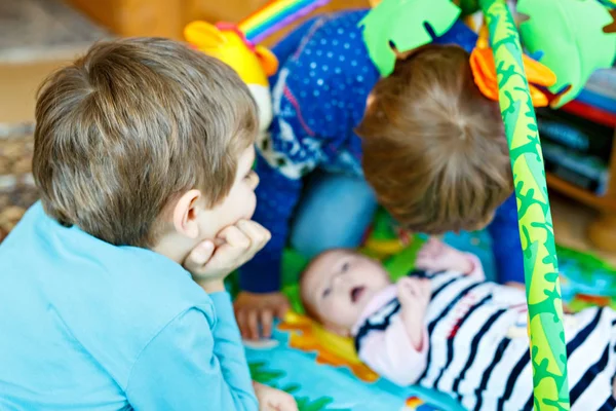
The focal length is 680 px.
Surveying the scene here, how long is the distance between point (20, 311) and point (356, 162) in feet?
1.90

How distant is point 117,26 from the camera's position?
2.09 m

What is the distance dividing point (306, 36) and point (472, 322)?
47 centimetres

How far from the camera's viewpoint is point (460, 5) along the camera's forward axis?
35.1 inches

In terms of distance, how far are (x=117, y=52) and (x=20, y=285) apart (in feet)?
0.79

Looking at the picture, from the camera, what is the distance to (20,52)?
203 cm

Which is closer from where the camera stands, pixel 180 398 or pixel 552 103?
pixel 180 398

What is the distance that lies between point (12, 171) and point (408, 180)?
2.44 ft

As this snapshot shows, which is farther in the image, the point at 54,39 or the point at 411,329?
the point at 54,39

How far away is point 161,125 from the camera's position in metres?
0.63

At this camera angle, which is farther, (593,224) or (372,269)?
(593,224)

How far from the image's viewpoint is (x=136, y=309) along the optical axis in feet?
1.98

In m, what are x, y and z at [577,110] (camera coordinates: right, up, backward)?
(0.51, 0.18, -1.29)

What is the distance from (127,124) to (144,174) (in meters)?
0.05

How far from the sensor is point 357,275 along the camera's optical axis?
103cm

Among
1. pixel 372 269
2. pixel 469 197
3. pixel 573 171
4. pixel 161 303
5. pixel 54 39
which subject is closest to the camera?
pixel 161 303

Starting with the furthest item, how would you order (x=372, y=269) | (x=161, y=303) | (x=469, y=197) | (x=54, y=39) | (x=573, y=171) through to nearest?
(x=54, y=39), (x=573, y=171), (x=372, y=269), (x=469, y=197), (x=161, y=303)

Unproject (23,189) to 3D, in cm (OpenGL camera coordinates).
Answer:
(-48, 3, -115)

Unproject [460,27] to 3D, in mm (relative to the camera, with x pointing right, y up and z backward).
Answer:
(204, 238, -914)

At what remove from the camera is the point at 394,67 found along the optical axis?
850mm

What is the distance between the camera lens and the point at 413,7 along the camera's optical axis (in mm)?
781

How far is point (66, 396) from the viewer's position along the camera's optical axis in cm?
63

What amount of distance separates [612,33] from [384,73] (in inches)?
10.6
